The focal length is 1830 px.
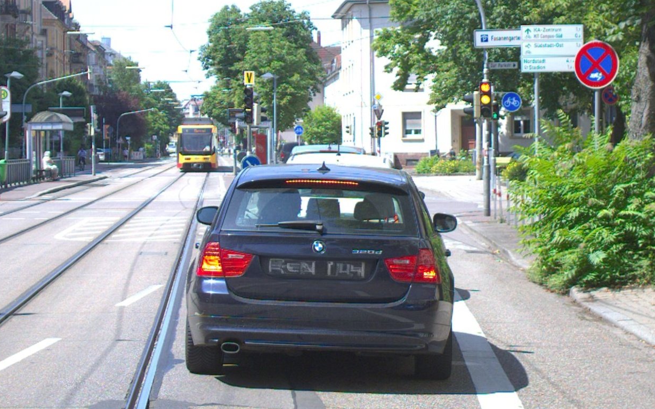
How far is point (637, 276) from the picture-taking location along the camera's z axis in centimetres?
2033

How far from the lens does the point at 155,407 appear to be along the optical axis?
1127 cm

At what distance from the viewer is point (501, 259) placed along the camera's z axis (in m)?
28.2

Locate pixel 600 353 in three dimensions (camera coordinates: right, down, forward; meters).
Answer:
(2.18, 1.18, 14.62)

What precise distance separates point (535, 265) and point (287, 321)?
15478 mm

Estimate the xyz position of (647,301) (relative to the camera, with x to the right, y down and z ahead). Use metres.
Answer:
(3.43, 1.03, 19.65)

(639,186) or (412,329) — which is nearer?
(412,329)

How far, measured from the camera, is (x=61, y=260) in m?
25.0

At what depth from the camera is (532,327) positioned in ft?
54.8

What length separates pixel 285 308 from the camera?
36.9 ft

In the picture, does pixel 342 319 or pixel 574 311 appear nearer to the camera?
pixel 342 319

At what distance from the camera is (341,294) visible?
11.3m

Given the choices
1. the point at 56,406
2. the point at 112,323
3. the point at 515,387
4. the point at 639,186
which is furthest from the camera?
the point at 639,186

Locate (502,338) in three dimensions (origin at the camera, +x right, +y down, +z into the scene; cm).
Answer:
(148, 113, 1551)

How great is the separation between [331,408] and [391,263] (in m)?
1.05

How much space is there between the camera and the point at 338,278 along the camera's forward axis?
11.4 m

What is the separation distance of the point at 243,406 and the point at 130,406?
2.28ft

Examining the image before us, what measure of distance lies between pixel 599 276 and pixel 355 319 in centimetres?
977

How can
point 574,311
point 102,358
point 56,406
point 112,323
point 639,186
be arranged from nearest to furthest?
point 56,406
point 102,358
point 112,323
point 574,311
point 639,186

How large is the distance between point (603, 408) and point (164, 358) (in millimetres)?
3646

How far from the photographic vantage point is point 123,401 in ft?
36.1

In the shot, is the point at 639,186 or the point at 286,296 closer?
the point at 286,296

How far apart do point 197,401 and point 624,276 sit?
10.2 m
